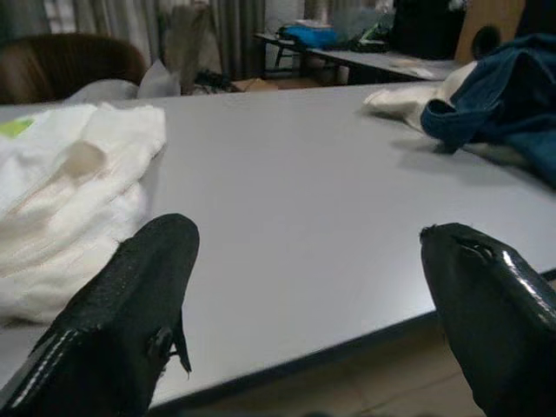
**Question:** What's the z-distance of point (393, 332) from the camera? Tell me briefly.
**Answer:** Seen from the camera, point (393, 332) lies at a depth of 0.245 m.

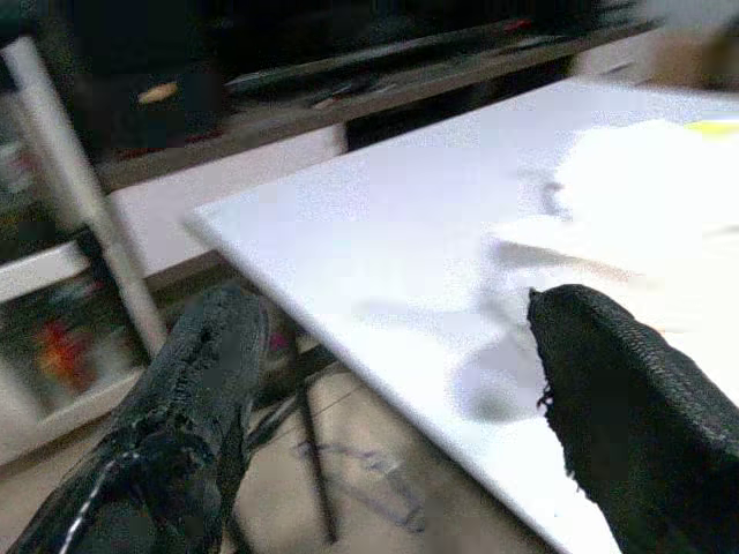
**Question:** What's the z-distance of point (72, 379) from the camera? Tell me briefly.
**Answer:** Seen from the camera, point (72, 379) lies at a depth of 1.061 m.

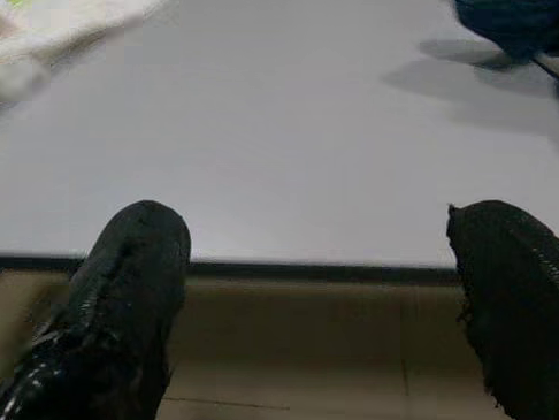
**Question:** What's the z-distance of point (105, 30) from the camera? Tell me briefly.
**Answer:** Seen from the camera, point (105, 30) lies at a depth of 0.524 m.

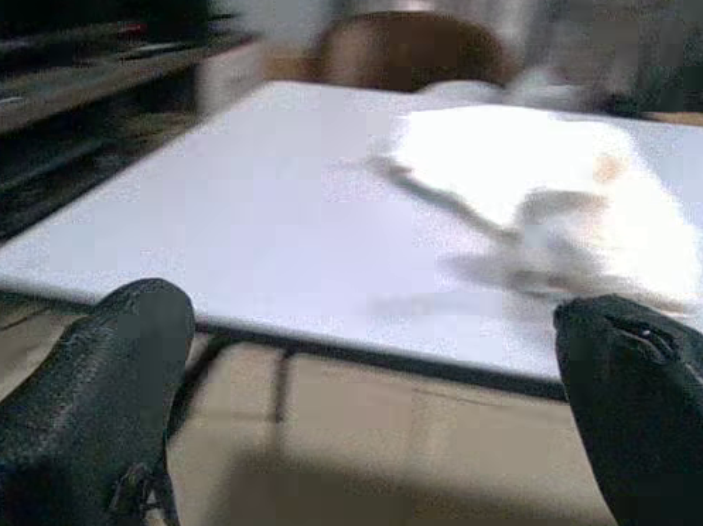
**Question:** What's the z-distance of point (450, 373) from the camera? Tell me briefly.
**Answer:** Seen from the camera, point (450, 373) lies at a depth of 0.332 m.

